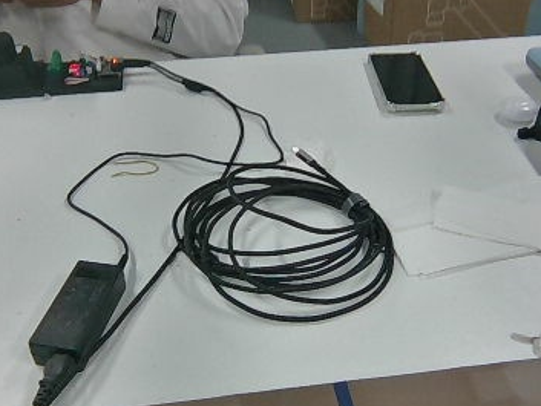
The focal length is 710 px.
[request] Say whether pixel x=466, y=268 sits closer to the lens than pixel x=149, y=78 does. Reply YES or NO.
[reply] YES
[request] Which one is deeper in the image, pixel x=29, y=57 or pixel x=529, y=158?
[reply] pixel x=29, y=57
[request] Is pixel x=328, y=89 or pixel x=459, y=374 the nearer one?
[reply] pixel x=459, y=374
